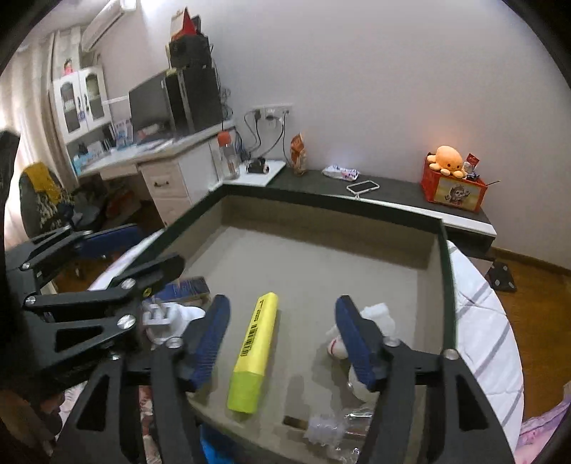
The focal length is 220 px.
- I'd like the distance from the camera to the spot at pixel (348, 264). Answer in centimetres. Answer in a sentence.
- The spot at pixel (348, 264) sits 22.8 cm from the camera.
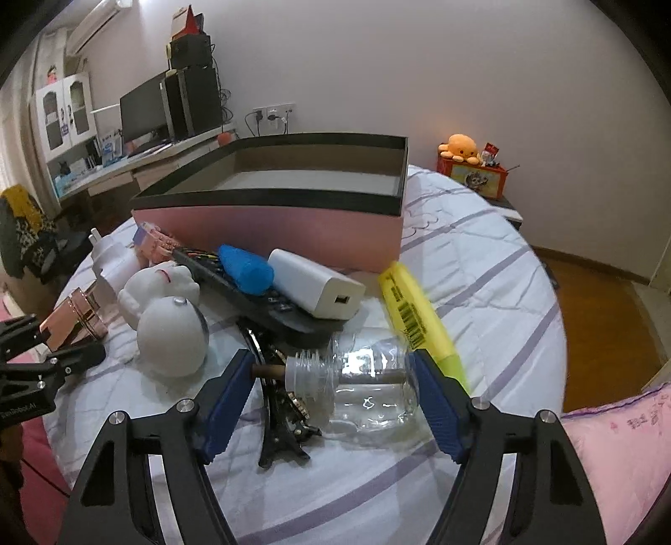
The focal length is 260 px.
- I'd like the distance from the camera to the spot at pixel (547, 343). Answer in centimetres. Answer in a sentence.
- The spot at pixel (547, 343) sits 12.3 cm from the camera.
